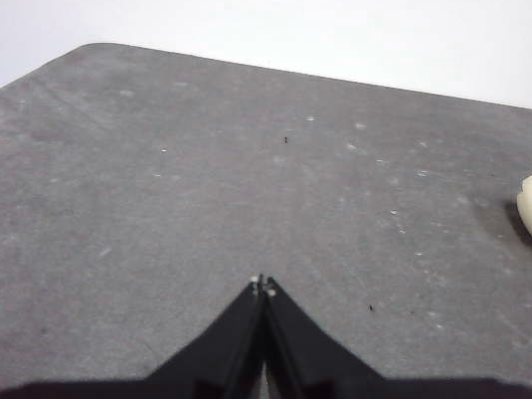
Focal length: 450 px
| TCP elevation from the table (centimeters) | 12 |
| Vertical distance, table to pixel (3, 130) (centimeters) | 0 |
